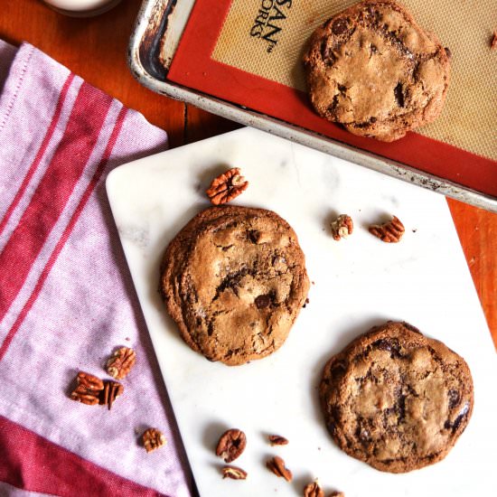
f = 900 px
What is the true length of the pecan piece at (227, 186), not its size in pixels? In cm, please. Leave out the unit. 2.3
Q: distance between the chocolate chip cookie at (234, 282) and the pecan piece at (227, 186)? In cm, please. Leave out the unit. 5.7
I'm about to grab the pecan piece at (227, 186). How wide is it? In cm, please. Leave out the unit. 1.6
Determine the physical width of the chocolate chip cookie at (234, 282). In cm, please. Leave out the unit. 8.6
